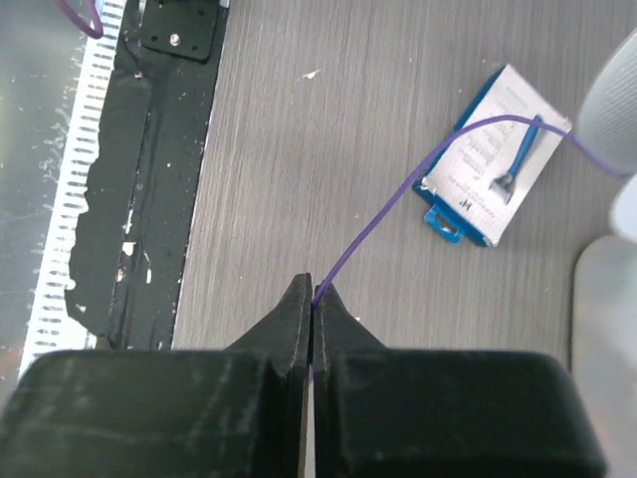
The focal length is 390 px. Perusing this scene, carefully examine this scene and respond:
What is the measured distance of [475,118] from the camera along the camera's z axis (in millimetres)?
443

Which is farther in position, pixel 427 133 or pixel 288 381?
pixel 427 133

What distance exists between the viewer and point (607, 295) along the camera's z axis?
0.435 metres

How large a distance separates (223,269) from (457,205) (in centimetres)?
26.3

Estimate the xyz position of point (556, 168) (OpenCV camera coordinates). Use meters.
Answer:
(0.309, -0.091, 0.504)

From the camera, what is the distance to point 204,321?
1.302 ft

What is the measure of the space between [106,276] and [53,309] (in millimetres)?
55

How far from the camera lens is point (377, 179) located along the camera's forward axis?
44.7 centimetres

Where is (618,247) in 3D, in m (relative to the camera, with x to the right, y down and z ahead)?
(0.343, 0.010, 0.443)

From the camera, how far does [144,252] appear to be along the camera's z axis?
0.388 meters

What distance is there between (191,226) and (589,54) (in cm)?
57.0

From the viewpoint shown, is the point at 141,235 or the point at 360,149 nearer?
the point at 141,235

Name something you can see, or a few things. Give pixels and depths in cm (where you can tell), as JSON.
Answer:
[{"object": "thin purple cable strand", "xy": [391, 201]}, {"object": "flat white-and-blue package", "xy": [489, 168], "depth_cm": 44.3}]

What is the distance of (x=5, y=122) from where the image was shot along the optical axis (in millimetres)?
366

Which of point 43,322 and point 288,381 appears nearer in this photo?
point 288,381

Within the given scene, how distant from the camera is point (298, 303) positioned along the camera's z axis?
0.370ft

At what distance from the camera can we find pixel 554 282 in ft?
1.617

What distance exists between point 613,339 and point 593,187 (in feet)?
0.676
